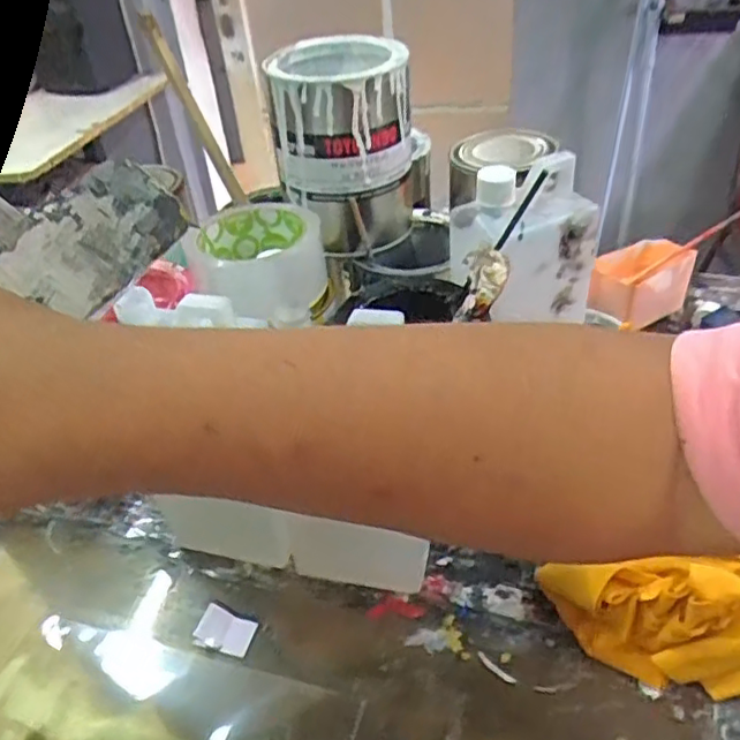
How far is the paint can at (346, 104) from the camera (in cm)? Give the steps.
Edges: (337, 35), (337, 195)
Physical span ≈ 12.3 cm
Span in pixels = 195 − 35 = 160 px
Focal length ≈ 690 px
Distance = focal length × physical span / span in pixels = 690 × 12.3 / 160 = 53.0 cm
